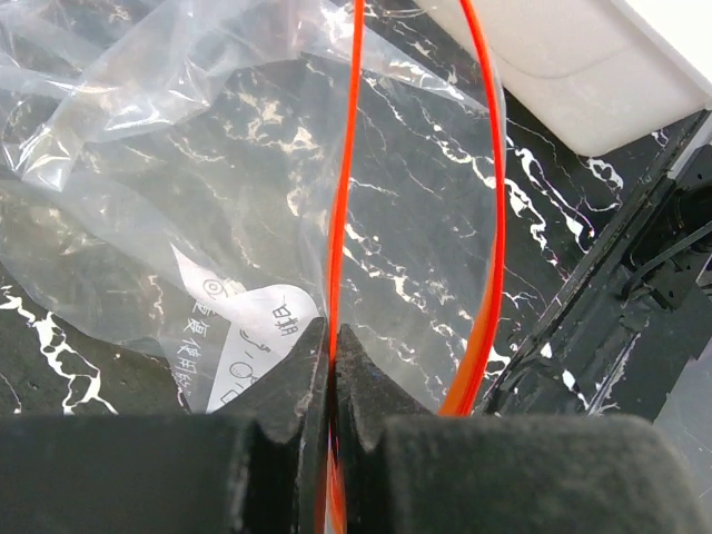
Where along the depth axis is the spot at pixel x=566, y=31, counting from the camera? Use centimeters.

about 36.4 centimeters

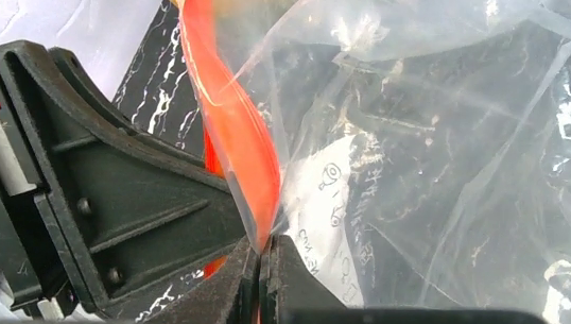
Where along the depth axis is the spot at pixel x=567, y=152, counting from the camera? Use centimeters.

about 35.0 centimeters

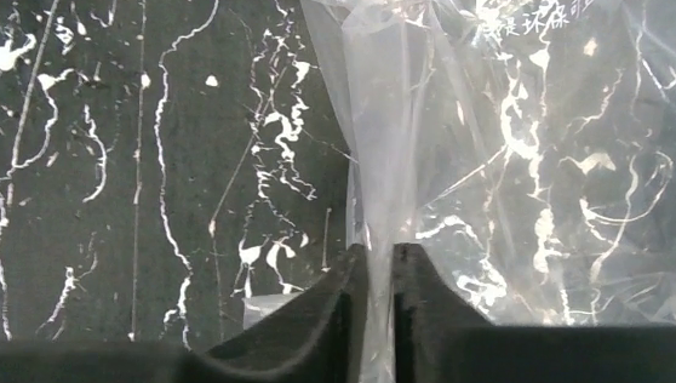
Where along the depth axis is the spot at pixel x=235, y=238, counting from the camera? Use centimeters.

about 23.2 centimeters

